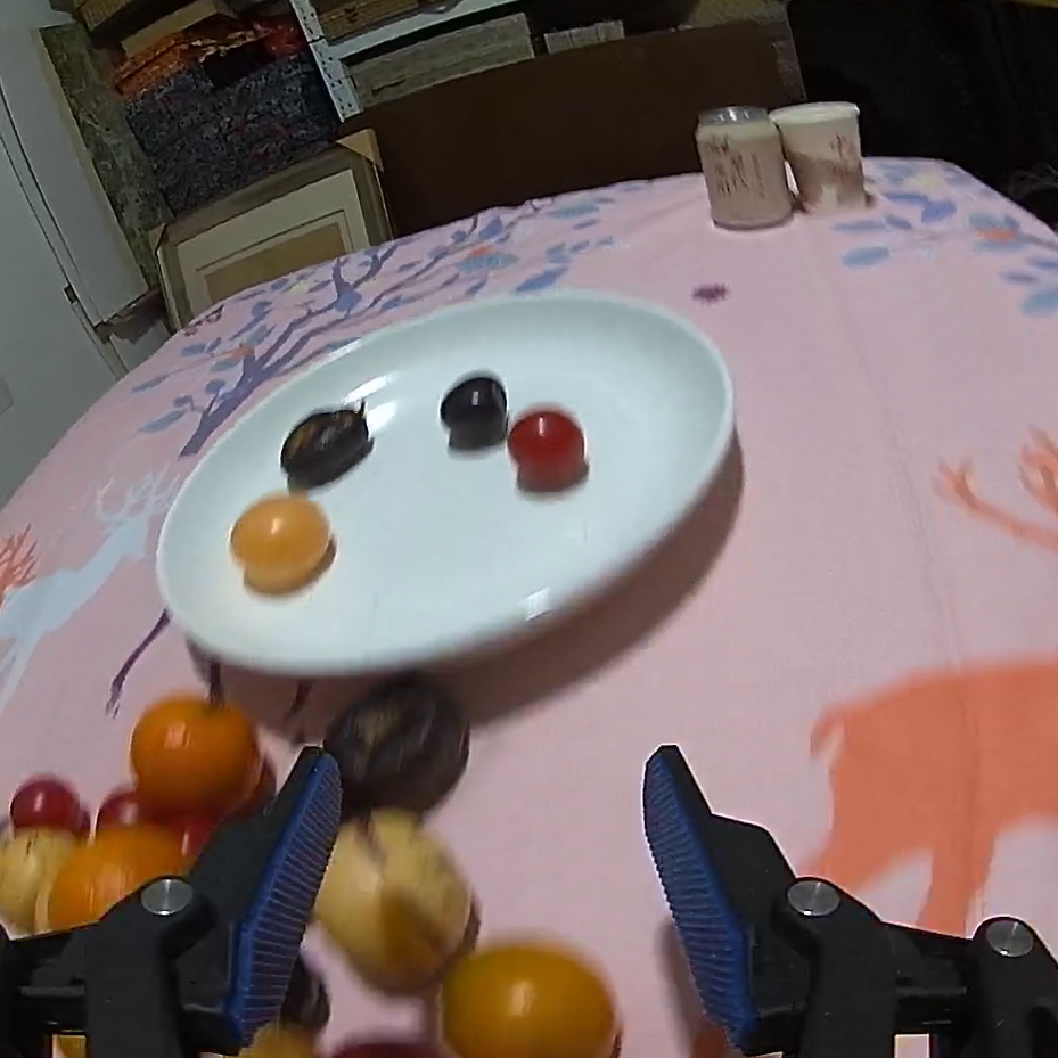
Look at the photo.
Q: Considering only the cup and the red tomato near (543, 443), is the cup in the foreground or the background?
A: The background.
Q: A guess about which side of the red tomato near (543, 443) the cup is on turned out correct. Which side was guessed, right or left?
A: Right.
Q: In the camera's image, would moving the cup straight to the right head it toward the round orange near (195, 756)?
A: No.
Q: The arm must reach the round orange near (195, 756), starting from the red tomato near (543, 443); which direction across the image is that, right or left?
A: Left.
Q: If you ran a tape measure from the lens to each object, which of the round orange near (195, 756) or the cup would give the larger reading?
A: The cup.
